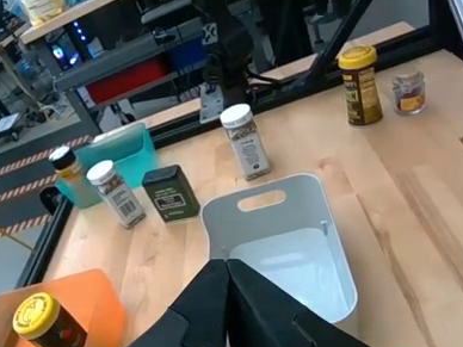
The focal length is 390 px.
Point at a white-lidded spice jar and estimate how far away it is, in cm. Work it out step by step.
Location: (238, 122)
Endpoints: (233, 107), (256, 177)
Size in pixels = sqrt((256 - 233)^2 + (177 - 107)^2) = 74 px
Actual size: about 11.2 cm
Depth = focal length * actual size / size in pixels = 390 * 11.2 / 74 = 59.0 cm
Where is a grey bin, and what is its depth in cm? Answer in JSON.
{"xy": [281, 236], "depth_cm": 48.6}
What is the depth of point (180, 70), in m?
2.383
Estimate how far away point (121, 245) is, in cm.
61.3
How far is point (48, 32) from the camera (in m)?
2.136
